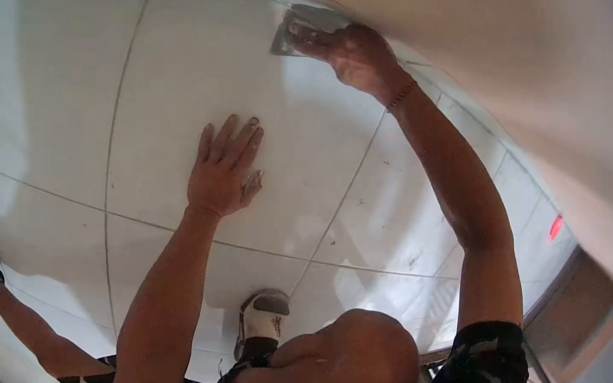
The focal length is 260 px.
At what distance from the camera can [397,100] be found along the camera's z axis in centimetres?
28.1

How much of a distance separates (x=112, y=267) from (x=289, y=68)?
50.2 cm

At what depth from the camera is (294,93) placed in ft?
1.21

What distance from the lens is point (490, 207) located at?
251 mm

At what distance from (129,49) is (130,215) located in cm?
27.4

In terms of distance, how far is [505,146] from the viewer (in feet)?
1.68

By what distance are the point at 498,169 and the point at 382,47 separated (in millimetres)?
506

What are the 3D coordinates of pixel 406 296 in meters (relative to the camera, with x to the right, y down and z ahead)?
(0.297, 0.302, 0.684)

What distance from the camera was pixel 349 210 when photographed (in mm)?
482

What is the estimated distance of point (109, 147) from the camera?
0.32 meters

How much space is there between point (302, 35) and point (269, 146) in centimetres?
17.3

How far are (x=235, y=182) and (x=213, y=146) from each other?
0.198ft

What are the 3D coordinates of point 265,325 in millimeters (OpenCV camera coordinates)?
(-83, 295, 522)

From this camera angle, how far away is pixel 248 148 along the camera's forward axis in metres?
0.36

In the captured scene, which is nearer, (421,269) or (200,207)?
(200,207)

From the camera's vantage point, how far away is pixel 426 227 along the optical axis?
0.56 metres

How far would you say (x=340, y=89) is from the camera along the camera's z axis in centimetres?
38.2

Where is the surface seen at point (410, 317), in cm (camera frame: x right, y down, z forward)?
(35.2, 40.9, 75.2)

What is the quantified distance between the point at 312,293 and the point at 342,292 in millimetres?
87
